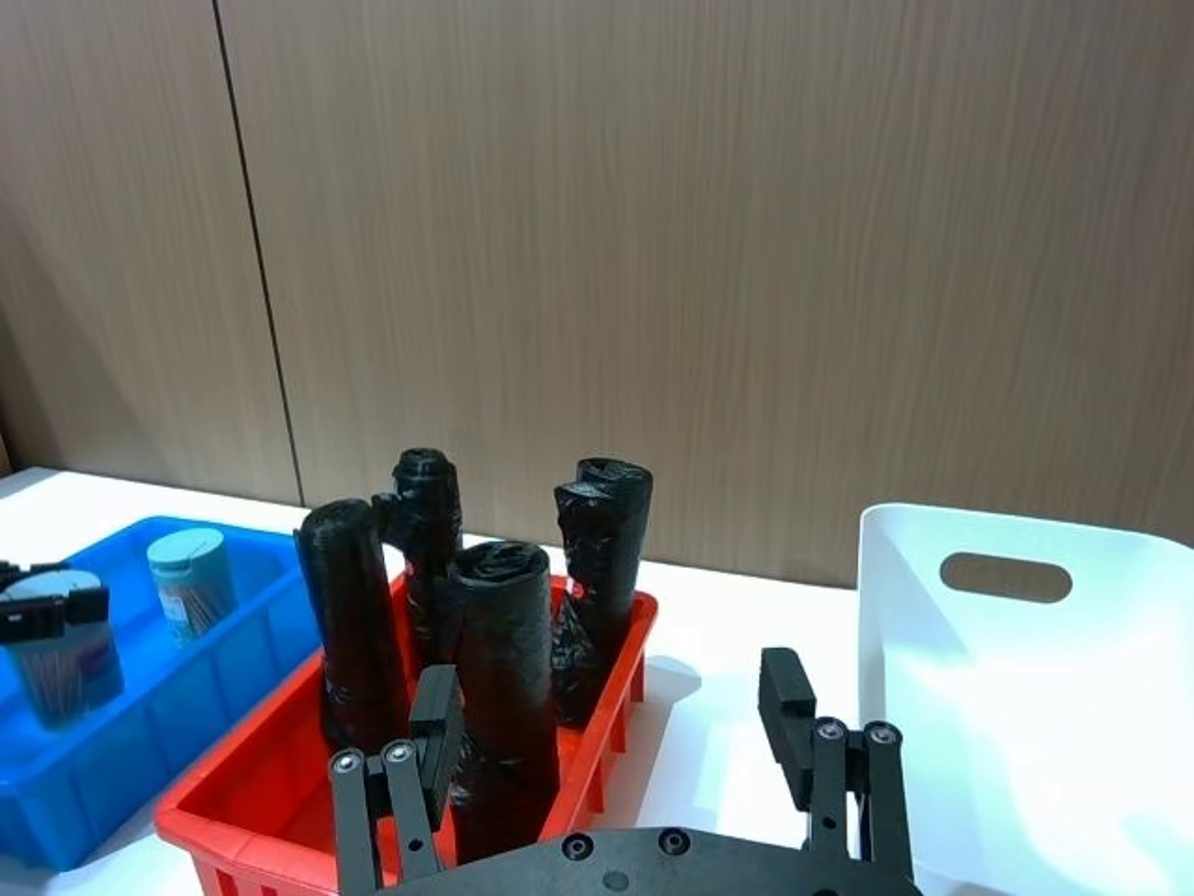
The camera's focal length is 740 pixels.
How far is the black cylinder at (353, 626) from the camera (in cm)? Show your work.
True size ≈ 3.7 cm
Edges: (321, 632), (393, 621)
Apparent size = √((393 − 321)² + (632 − 621)²) = 73 px
Depth = focal length × true size / apparent size = 740 × 3.7 / 73 = 37.5 cm
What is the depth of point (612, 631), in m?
0.444
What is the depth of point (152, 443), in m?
0.800
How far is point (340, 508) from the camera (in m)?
0.380
